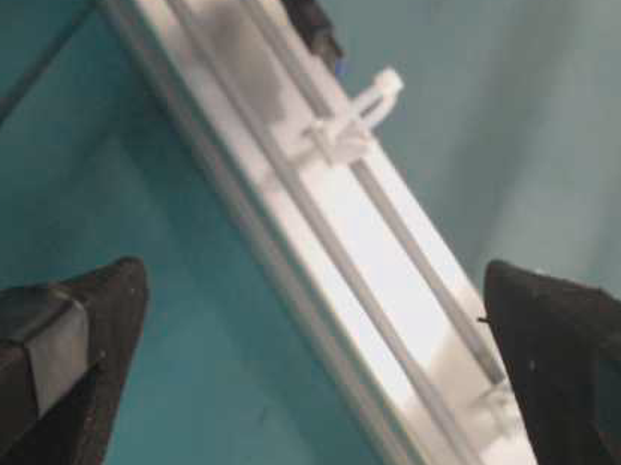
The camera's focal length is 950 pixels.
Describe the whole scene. A silver, grooved metal bar runs diagonally across a blue-green surface, with a white plastic tie around it. Dark gripper fingers show at the left and right edges. The picture is somewhat blurry.
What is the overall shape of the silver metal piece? A long, straight bar with grooves
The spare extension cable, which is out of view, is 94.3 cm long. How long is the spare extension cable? The spare extension cable is 94.3 cm long.
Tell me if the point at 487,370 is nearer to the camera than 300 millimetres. No
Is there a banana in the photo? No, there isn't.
